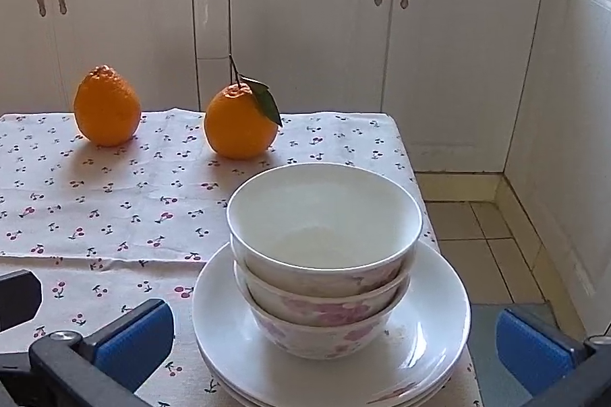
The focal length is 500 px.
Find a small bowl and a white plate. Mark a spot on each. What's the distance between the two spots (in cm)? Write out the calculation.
Small bowl: pixel (313, 229), depth ≈ 31.7 cm
White plate: pixel (422, 341), depth ≈ 31.4 cm
Gap in the image plane ≈ 10.2 cm
Depth gap = 31.7 − 31.4 = 0.3 cm
Distance = √(gap in the image plane² + depth gap²) = √(10.2² + 0.3²) = 10.2 cm
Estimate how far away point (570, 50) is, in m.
0.995
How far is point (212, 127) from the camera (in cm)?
52.3
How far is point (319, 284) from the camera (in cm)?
24.8
